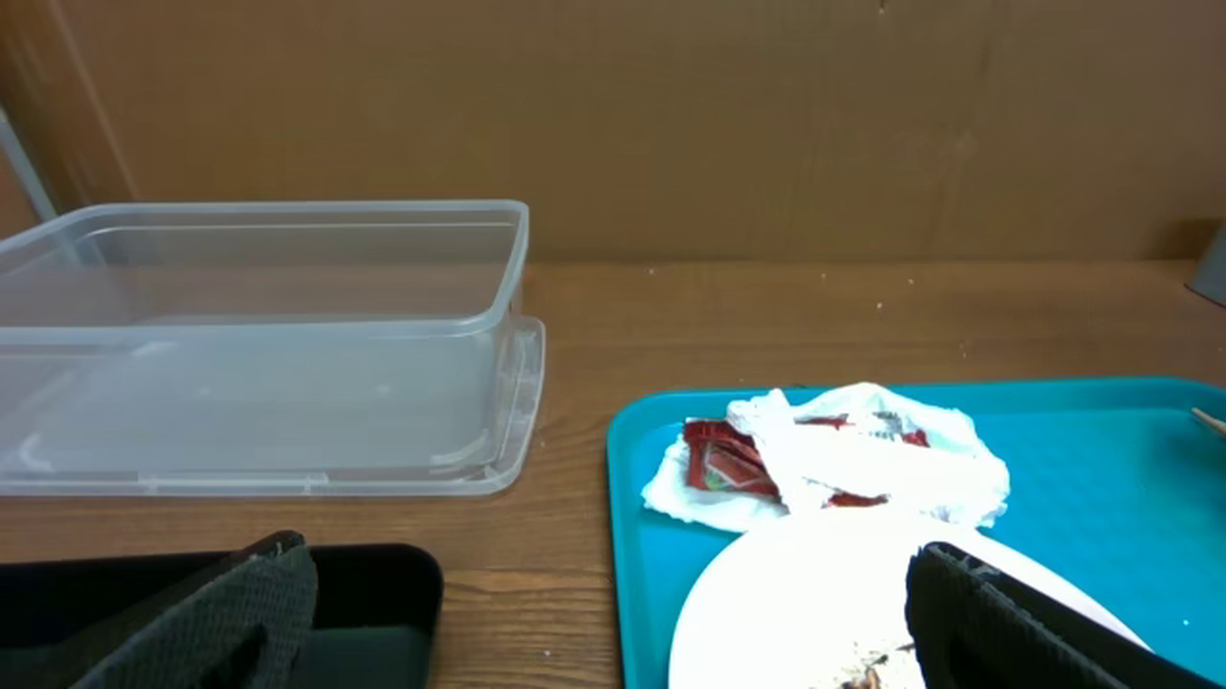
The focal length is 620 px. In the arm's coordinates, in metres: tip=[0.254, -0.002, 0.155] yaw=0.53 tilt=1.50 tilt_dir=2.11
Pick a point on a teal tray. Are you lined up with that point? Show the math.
Teal tray: at (1104, 446)
Spot straight below the gripper: below the picture
Error right in the picture ~ 0.295 m
Error up in the picture ~ 0.227 m
Picture right, in the arm's axes = (cos(yaw), sin(yaw)) = (cos(0.53), sin(0.53)) = (0.863, 0.506)
Picture up, in the arm's axes = (-sin(yaw), cos(yaw)) = (-0.506, 0.863)
Move = error right * picture right + error up * picture up = 0.295 * (0.863, 0.506) + 0.227 * (-0.506, 0.863) = (0.140, 0.345) m
Goal = tip + move = (0.254, -0.002) + (0.140, 0.345) = (0.394, 0.343) m
Distance to move = sqrt(0.140**2 + 0.345**2) = 0.372 m
Lined up (within 0.02 m)? 0.372 >= 0.02, so no
